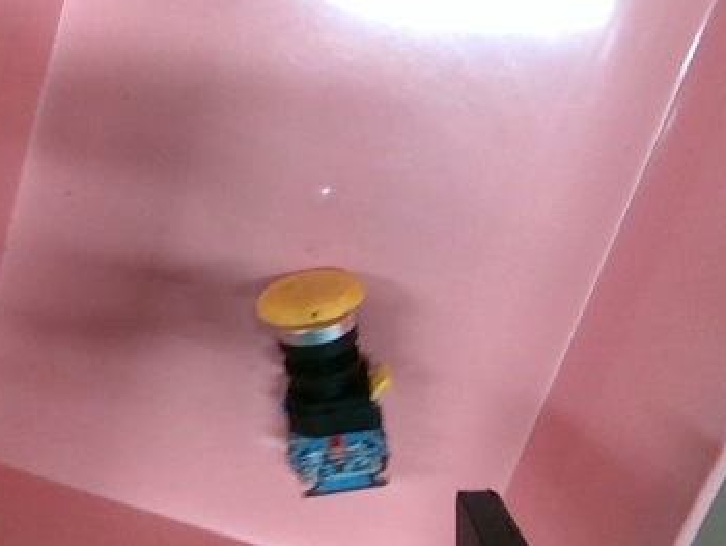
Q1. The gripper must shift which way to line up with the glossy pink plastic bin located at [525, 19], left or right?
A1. right

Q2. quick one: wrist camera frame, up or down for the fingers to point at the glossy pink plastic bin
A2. up

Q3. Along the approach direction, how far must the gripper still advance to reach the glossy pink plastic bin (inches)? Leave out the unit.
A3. 5.0

